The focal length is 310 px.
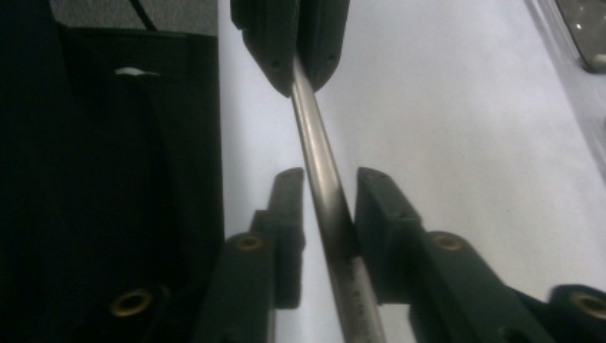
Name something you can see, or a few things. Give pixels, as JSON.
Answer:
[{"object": "handle", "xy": [325, 186]}]

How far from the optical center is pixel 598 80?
0.227 metres

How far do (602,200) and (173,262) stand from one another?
0.259 meters

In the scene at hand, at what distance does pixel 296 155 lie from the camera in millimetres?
173

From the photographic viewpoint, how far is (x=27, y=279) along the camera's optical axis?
144 mm

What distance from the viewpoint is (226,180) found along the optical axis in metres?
0.162

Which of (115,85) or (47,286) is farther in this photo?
(115,85)

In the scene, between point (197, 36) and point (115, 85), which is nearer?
point (115, 85)

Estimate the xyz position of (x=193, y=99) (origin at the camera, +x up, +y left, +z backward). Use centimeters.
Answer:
(4.6, 6.9, -19.6)

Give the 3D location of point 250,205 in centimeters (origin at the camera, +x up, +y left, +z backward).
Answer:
(-1.7, 2.6, -15.9)

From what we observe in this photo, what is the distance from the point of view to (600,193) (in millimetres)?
194

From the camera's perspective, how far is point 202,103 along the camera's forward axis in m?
0.190

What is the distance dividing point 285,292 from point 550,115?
234 millimetres

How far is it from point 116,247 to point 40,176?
0.163ft

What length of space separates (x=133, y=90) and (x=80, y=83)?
30mm

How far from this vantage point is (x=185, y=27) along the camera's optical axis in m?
0.895

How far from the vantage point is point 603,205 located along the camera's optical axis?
0.192 meters

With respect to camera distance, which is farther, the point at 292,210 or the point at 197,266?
the point at 197,266
